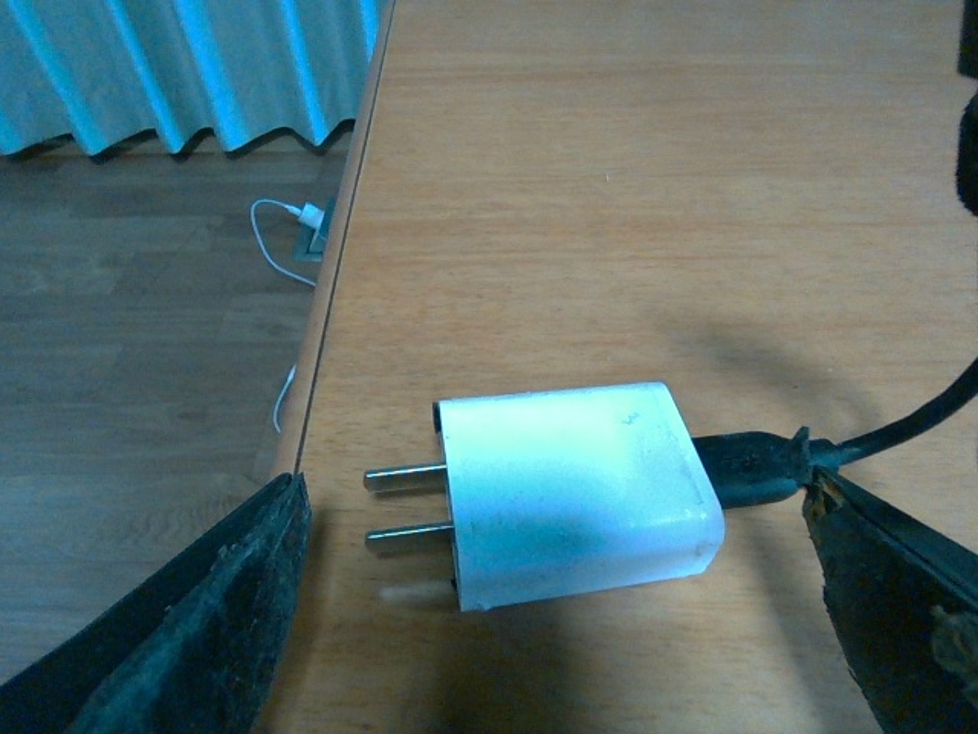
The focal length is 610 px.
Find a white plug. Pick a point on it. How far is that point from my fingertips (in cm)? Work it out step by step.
Where the fingertips would meet: at (550, 486), depth ≈ 10.2 cm
White plug: at (582, 493), depth ≈ 10.8 cm
Forward = object depth − fingertip depth = 10.8 − 10.2 = 0.6 cm
Right of the fingertips ≈ 0.6 cm
Down from the fingertips ≈ 0.2 cm
Distance = √(forward² + right² + down²) = √(0.6² + 0.6² + 0.2²) = 0.9 cm
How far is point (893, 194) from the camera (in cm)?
21.7
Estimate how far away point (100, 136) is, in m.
1.195
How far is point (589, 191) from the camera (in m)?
0.217
